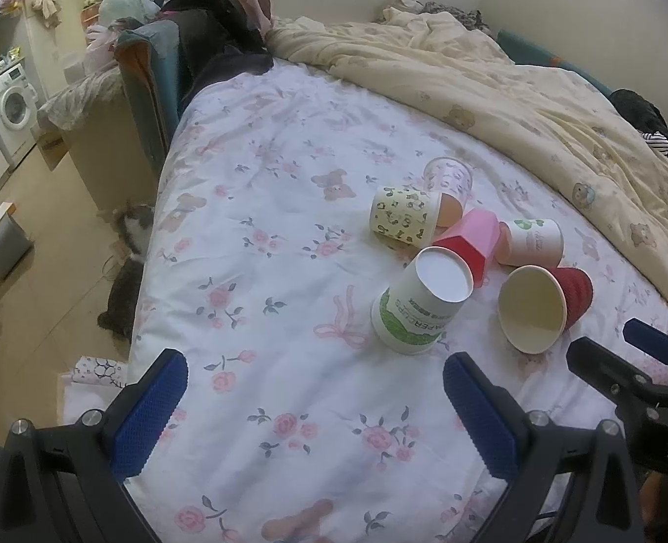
In the real scene, pixel <231, 350> and pixel <409, 307> are separated by 149 millimeters, point to point.
Seen from the camera, pixel <434, 367> lies at a depth of 259 millimeters.
Relative to the camera, pixel <69, 201> sits at a depth of 1014 millimeters.
A string stretched from pixel <69, 201> to pixel <477, 248> would measure 1620 millimeters.
Of pixel <512, 139> and pixel <231, 350>, the more remote from the camera is pixel <512, 139>.
The depth at pixel <477, 248> is 273 millimeters.
